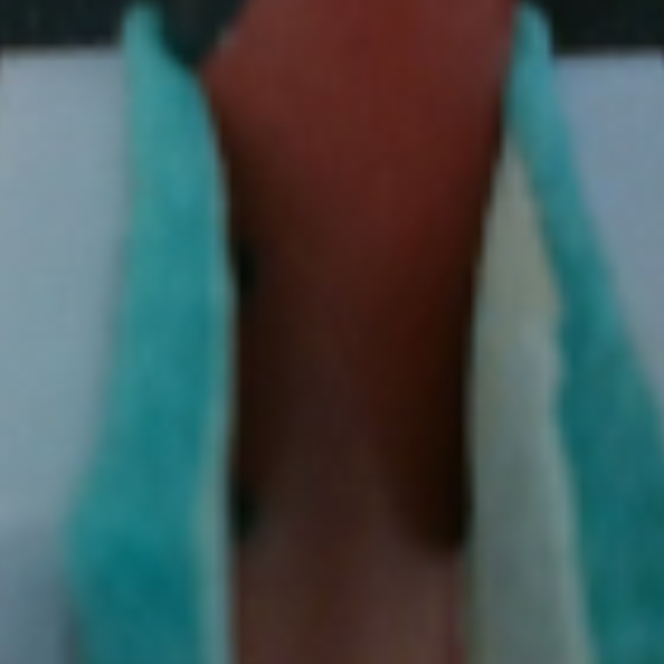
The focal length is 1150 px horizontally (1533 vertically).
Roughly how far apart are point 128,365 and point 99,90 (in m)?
0.026

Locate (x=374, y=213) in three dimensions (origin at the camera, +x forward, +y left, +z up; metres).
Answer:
(0.075, -0.003, 0.006)

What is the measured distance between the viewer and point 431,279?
7.8 centimetres

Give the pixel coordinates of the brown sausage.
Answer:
(346, 336)

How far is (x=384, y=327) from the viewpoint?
0.078 meters

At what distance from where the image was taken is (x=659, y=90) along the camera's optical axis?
0.261 ft

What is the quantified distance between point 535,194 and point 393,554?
0.025 meters

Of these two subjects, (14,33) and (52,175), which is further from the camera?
(14,33)

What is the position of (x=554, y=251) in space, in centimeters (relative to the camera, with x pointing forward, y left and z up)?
(6.4, -1.2, 0.3)

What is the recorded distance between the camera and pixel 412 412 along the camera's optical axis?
8.1 centimetres

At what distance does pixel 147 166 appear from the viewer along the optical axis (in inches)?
2.71

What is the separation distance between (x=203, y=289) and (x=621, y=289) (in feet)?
0.072

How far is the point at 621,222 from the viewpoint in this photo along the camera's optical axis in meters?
0.067

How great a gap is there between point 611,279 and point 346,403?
0.073 ft

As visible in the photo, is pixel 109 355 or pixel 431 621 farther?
pixel 431 621

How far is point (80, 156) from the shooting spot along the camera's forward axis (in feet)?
0.234

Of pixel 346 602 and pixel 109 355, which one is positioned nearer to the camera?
pixel 109 355

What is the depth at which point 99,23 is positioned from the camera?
103 mm
